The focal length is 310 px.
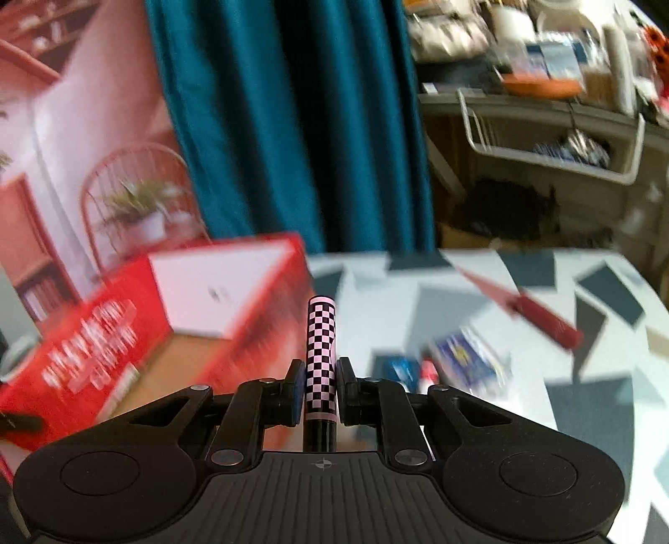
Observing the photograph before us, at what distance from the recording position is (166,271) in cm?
37.2

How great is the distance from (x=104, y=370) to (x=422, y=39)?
0.792m

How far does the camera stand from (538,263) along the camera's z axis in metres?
0.404

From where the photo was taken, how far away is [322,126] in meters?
0.480

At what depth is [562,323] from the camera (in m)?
0.267

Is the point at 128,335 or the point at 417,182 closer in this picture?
the point at 128,335

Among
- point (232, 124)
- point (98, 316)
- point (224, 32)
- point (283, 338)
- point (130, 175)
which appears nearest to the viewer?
point (283, 338)

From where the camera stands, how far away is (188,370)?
0.349 m

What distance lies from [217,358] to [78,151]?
3.295 ft

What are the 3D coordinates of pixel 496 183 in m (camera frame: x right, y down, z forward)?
(0.545, -0.338, 0.811)

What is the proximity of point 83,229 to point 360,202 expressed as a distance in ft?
2.905

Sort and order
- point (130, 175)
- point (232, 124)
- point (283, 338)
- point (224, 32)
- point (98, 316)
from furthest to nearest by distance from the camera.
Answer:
point (130, 175)
point (232, 124)
point (224, 32)
point (98, 316)
point (283, 338)

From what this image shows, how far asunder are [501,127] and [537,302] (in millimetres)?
398

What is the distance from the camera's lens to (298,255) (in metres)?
0.291

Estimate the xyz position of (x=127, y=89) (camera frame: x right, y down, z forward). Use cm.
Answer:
(-63.2, -67.0, 72.2)

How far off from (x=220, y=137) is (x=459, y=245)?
678 mm

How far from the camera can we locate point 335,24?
1.166 feet

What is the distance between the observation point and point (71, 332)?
0.260 m

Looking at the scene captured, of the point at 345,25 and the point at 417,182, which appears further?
the point at 417,182

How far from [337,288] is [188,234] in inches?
31.58

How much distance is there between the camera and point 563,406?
21.2 cm

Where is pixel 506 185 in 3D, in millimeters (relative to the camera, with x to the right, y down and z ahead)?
(573, -330, 795)

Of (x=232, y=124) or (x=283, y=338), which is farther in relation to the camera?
(x=232, y=124)
